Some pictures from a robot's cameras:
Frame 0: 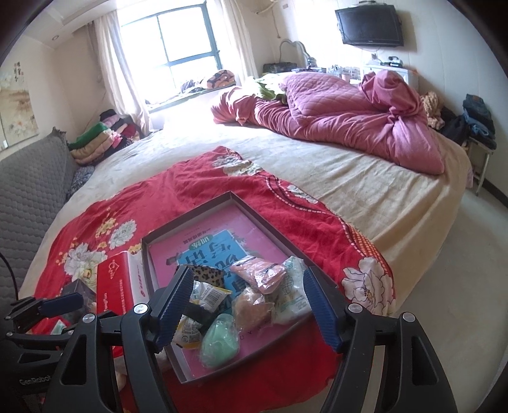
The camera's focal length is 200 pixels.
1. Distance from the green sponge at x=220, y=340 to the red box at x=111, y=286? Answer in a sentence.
The distance from the red box at x=111, y=286 to the green sponge at x=220, y=340 is 17.2 cm.
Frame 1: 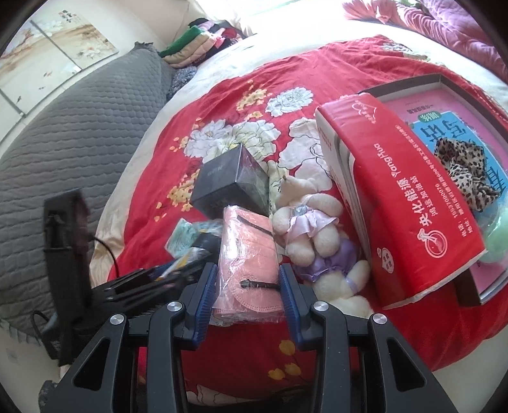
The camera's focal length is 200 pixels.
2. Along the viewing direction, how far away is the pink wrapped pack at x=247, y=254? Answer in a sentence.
The distance from the camera to the pink wrapped pack at x=247, y=254 is 12.0 cm.
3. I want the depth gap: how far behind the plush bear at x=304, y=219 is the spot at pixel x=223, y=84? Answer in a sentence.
Behind the plush bear at x=304, y=219, at a greater camera distance, sits the spot at pixel x=223, y=84, by 37.4 cm.
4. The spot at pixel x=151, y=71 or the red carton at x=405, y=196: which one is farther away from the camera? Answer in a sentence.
Comparing the spot at pixel x=151, y=71 with the red carton at x=405, y=196, the object at greater depth is the spot at pixel x=151, y=71.
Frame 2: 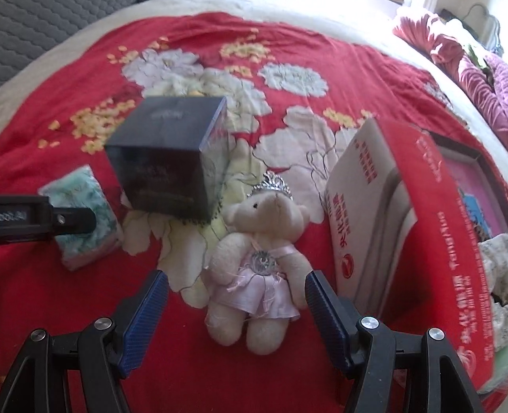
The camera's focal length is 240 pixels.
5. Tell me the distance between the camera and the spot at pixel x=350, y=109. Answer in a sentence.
By my estimate, the spot at pixel x=350, y=109 is 29.1 cm from the camera.
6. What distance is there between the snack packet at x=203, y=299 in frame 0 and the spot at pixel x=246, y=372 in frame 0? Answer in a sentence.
Measured in 3D, the distance from the snack packet at x=203, y=299 in frame 0 to the spot at pixel x=246, y=372 in frame 0 is 11.0 cm.
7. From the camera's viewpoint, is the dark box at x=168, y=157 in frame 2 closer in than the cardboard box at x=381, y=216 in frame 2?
No.
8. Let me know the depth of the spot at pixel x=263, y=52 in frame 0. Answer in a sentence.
From where the picture was taken, the spot at pixel x=263, y=52 in frame 0 is about 235.8 cm away.
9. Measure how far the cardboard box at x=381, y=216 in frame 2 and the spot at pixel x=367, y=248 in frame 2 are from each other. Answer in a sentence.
The distance separating the cardboard box at x=381, y=216 in frame 2 and the spot at pixel x=367, y=248 in frame 2 is roughly 2.1 cm.
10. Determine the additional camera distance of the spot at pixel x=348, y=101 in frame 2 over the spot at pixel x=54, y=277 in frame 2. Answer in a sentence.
From the viewpoint, the spot at pixel x=348, y=101 in frame 2 is farther than the spot at pixel x=54, y=277 in frame 2 by approximately 16.7 cm.
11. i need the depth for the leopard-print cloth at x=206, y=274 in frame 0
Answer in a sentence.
Relative to the camera, the leopard-print cloth at x=206, y=274 in frame 0 sits at a depth of 27.0 cm.
